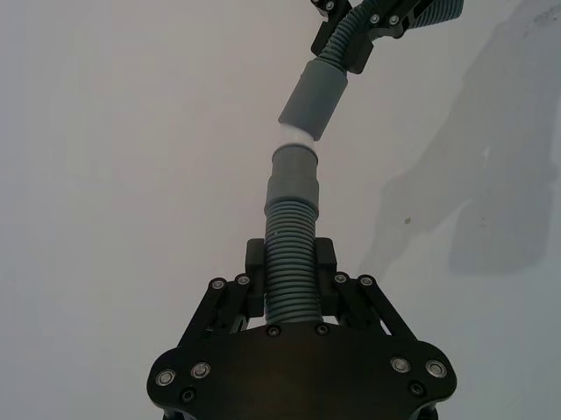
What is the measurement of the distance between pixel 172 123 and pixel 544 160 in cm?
29.7

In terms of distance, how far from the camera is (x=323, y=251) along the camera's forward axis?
0.475 feet

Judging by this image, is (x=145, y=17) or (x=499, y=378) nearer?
(x=499, y=378)

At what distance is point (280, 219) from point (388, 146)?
14.0 centimetres

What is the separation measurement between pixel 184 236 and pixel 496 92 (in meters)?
0.256

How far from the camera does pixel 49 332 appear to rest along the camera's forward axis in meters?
0.277

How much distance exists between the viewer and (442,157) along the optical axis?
0.240 metres

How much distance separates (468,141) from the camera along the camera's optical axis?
23.8cm

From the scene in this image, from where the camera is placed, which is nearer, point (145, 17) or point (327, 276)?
point (327, 276)

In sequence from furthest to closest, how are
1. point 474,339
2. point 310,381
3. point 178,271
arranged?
1. point 178,271
2. point 474,339
3. point 310,381

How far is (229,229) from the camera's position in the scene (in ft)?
0.907

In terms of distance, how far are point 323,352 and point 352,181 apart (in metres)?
0.175

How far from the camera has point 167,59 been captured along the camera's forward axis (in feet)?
1.121

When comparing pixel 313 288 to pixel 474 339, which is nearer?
pixel 313 288

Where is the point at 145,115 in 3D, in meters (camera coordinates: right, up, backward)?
(-0.130, 0.094, -0.333)

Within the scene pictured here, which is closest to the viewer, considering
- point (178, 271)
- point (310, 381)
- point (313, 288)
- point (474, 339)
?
point (310, 381)

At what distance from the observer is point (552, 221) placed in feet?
0.672

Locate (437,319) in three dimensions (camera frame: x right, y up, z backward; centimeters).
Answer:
(9.4, -6.5, -20.4)

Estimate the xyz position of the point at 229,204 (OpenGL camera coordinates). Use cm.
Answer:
(-4.2, 0.6, -28.8)

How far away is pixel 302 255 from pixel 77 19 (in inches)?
15.77

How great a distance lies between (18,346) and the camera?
0.918 feet

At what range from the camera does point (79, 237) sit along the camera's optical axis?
0.306m

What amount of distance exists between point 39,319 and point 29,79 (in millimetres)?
258
